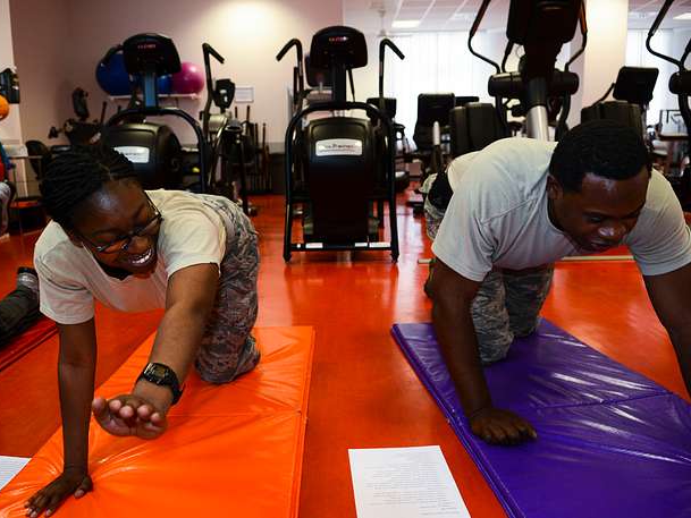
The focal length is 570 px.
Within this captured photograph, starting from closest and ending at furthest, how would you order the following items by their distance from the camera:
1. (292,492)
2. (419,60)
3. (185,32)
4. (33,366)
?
(292,492) < (33,366) < (185,32) < (419,60)

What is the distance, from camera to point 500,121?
4057 millimetres

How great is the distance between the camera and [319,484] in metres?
1.45

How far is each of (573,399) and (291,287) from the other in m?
1.95

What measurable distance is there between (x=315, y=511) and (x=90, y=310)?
0.73 meters

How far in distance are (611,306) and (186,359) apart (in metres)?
2.50

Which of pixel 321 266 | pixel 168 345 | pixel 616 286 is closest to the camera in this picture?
pixel 168 345

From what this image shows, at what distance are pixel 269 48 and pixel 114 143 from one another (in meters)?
5.80

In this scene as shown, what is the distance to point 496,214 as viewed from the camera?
142cm

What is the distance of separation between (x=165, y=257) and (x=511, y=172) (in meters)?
0.86

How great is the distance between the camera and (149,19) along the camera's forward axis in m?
8.99

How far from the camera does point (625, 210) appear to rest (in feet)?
3.96

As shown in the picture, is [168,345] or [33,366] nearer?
[168,345]

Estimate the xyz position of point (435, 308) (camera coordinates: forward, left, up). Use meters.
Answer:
(1.57, -0.25, -0.14)

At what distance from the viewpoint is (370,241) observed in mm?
4222

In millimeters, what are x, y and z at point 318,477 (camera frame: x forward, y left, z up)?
(1480, 71, -571)

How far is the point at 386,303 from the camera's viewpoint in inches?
120

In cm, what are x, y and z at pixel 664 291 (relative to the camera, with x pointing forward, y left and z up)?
(143, -80, -8)

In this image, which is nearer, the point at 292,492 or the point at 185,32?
the point at 292,492

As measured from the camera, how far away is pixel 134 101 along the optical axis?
165 inches

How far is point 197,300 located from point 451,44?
12.6m

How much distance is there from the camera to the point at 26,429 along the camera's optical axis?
1.78 meters
